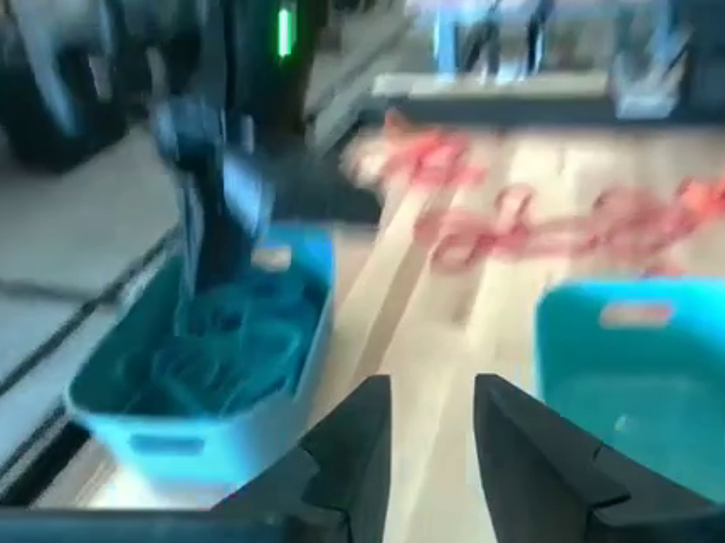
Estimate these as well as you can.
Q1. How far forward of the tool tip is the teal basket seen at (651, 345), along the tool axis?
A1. 16.3cm

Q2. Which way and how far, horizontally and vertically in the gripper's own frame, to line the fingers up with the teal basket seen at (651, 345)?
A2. Right 12.6cm; down 6.0cm

